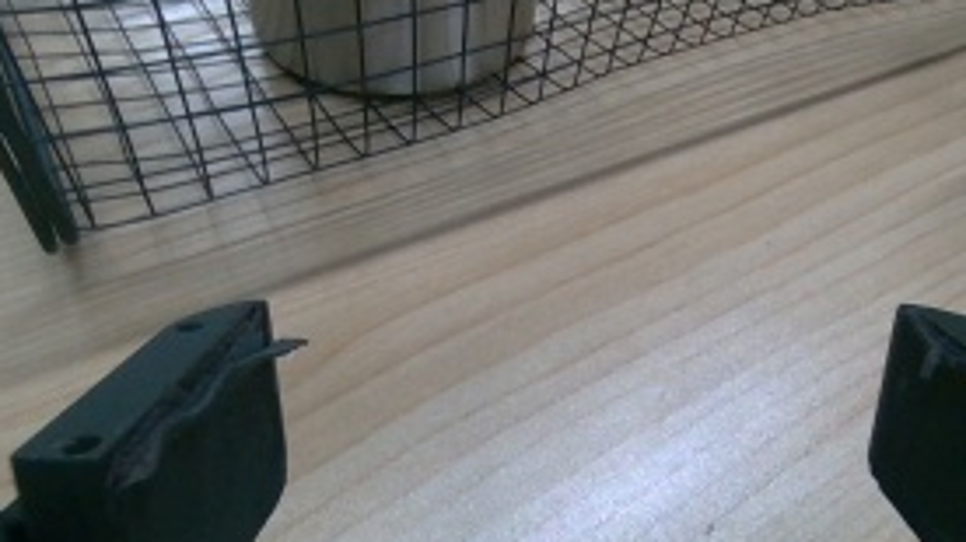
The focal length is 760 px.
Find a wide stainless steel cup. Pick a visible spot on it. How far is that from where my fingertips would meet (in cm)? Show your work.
Where the fingertips would meet: at (565, 324), depth ≈ 10.8 cm
Wide stainless steel cup: at (355, 5), depth ≈ 17.8 cm
Forward = object depth - fingertip depth = 17.8 - 10.8 = 7.0 cm
Right of the fingertips ≈ -4.6 cm
Down from the fingertips ≈ -7.8 cm
Straight-line distance = √(forward² + right² + down²) = √(7.0² + (-4.6)² + (-7.8)²) = 11.4 cm
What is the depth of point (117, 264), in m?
0.18
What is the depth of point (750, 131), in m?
0.23
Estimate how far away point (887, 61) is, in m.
0.26
